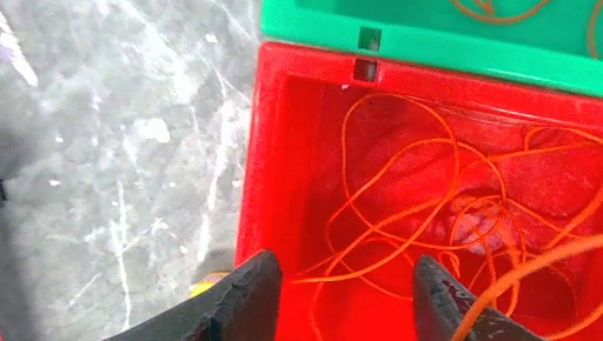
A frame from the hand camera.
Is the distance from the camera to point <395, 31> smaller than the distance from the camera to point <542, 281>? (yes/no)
Yes
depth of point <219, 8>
9.7 in
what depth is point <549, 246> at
9.1 in
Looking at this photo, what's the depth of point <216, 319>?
3.6 in
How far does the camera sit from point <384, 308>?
9.1 in
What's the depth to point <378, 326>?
8.4 in
